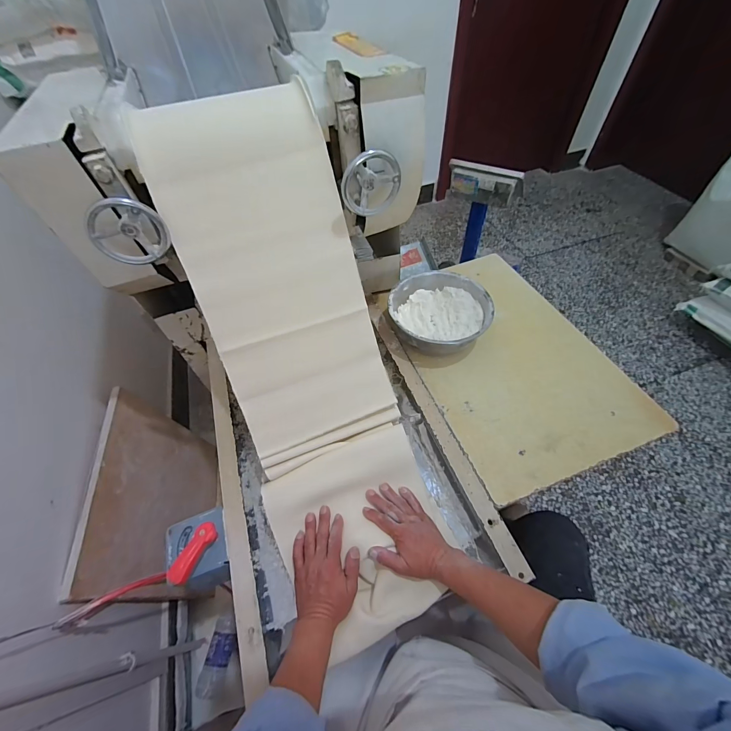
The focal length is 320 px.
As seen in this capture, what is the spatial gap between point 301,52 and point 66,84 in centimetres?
41.7

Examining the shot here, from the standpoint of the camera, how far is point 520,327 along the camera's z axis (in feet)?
2.408

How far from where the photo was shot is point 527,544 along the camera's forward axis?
58.7cm

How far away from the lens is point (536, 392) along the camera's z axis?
2.176 ft

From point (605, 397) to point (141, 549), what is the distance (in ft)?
3.530

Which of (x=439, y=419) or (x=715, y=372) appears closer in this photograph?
(x=439, y=419)

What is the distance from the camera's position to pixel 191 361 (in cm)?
79.9

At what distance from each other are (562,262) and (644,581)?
4.919 ft

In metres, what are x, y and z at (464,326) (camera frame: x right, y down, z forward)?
(0.226, -0.089, 0.742)

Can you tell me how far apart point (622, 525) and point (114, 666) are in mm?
1381

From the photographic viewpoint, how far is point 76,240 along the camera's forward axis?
1.548ft

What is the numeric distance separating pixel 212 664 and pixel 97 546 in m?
0.460

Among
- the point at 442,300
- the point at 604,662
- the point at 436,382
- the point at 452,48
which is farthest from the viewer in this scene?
the point at 452,48

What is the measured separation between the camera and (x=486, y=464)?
577 millimetres

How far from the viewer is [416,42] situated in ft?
5.674

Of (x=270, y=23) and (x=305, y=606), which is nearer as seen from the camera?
(x=305, y=606)

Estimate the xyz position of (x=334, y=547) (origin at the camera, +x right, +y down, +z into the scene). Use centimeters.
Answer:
(-5.0, 29.1, 51.7)

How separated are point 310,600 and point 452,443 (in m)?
0.333

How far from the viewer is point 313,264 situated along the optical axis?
1.888ft

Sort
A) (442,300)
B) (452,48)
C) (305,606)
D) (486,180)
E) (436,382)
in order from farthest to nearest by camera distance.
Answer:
(452,48), (486,180), (442,300), (436,382), (305,606)

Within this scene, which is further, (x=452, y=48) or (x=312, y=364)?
(x=452, y=48)

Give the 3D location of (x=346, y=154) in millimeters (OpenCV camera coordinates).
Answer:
(-31, -340, 523)

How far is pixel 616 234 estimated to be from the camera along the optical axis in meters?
1.909
